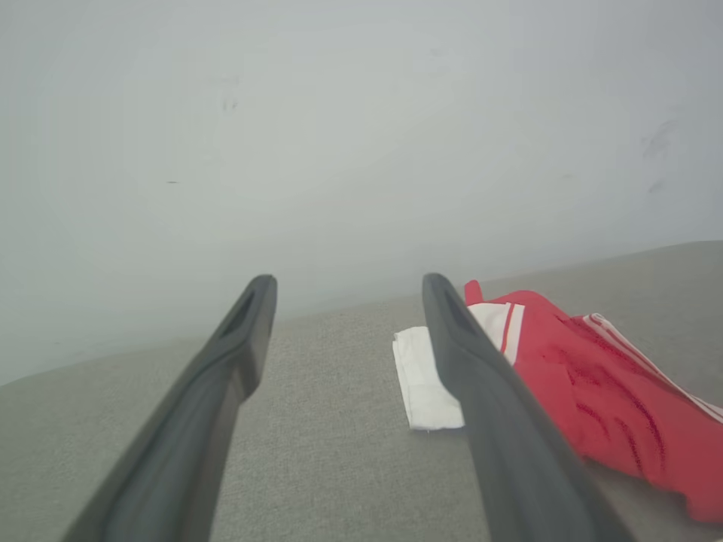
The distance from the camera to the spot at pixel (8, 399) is 39.0 cm.
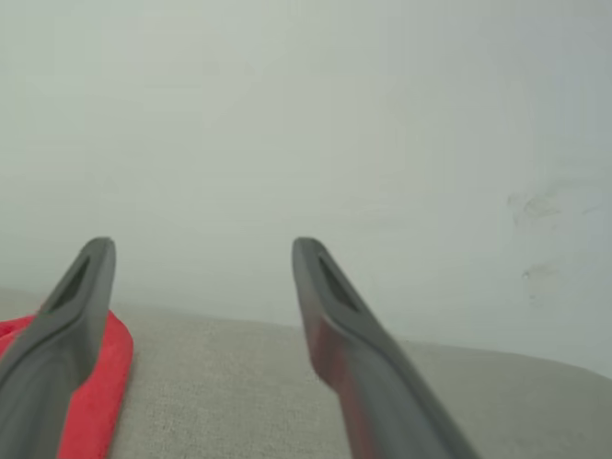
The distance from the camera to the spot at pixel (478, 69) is 59.9 cm.
